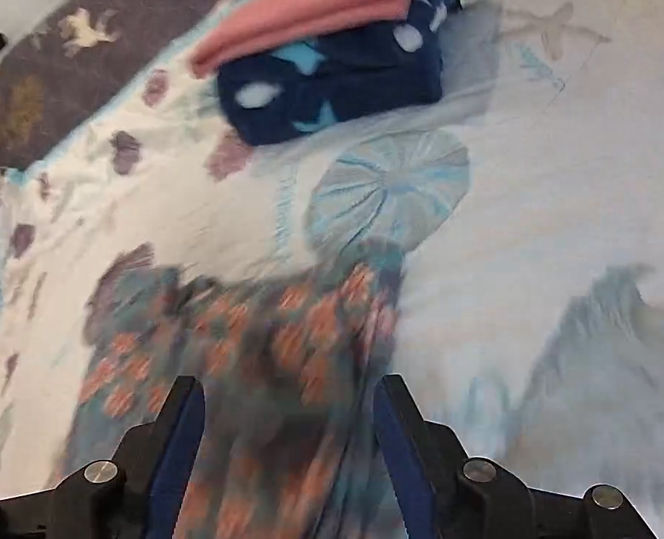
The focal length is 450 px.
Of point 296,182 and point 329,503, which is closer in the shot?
point 329,503

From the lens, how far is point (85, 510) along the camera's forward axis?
0.059 meters

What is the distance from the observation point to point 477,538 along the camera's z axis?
0.205 ft

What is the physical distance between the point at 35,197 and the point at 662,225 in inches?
52.99

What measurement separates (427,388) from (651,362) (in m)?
0.094

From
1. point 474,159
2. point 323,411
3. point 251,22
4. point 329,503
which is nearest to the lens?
point 329,503

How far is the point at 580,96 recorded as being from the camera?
250 millimetres

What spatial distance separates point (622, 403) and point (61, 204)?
1.137 m

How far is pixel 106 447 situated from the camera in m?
0.227

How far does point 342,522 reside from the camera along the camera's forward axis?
146 mm

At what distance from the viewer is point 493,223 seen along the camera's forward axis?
213 millimetres

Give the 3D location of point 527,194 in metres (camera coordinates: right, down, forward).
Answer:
(0.103, -0.039, 0.216)

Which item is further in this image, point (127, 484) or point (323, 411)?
point (323, 411)

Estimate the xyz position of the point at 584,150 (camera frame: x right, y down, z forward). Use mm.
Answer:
(146, -67, 220)

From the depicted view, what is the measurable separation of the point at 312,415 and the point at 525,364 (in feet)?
0.293

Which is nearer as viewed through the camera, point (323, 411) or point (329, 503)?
point (329, 503)

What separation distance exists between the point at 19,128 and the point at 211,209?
1.224 meters

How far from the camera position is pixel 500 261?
7.81 inches

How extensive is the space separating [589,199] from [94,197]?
2.987 ft

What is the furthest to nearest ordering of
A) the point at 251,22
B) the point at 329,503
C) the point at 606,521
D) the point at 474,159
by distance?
the point at 251,22 → the point at 474,159 → the point at 329,503 → the point at 606,521

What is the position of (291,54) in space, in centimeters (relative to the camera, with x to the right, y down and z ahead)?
(-2.8, -16.0, 30.4)

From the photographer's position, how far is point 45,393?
1.178 ft

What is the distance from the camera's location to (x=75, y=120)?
102.7cm
